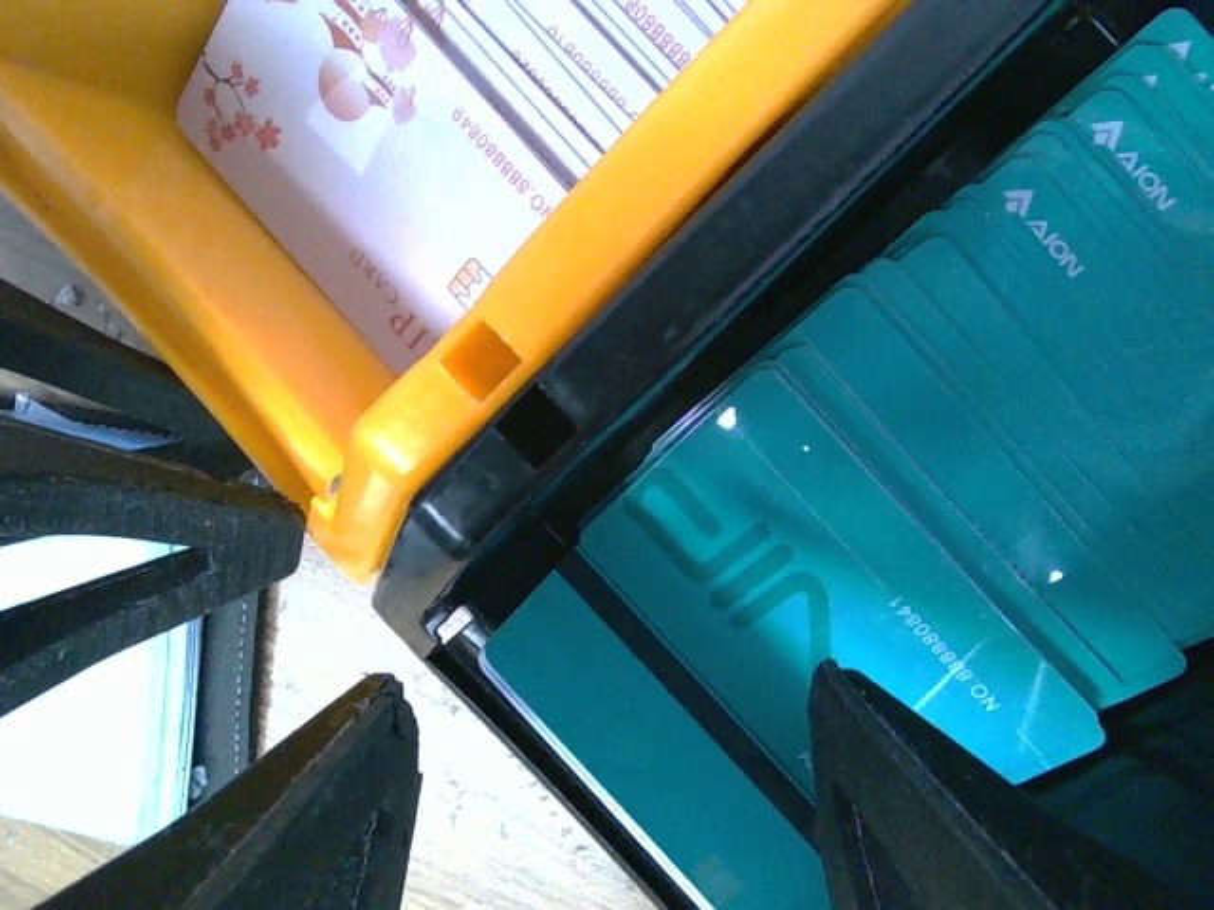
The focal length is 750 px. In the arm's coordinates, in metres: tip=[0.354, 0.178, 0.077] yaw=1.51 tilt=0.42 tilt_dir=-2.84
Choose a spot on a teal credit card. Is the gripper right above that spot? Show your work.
Teal credit card: pixel (600, 709)
Going straight down, the gripper lands at: (650, 615)
Gap right in the picture ≈ -0.007 m
Gap up in the picture ≈ -0.013 m
Picture right, in the arm's axes = (cos(yaw), sin(yaw)) = (cos(1.51), sin(1.51)) = (0.061, 0.998)
Picture up, in the arm's axes = (-sin(yaw), cos(yaw)) = (-0.998, 0.061)
Move = gap right × picture right + gap up × picture up = -0.007 × (0.061, 0.998) + (-0.013) × (-0.998, 0.061) = (0.013, -0.008) m
New position = tip + move = (0.354, 0.178) + (0.013, -0.008) = (0.367, 0.170) m
Distance to move = √(0.013² + (-0.008)²) = 0.015 m
Lined up (within 0.02 m)? 0.015 < 0.02, so yes
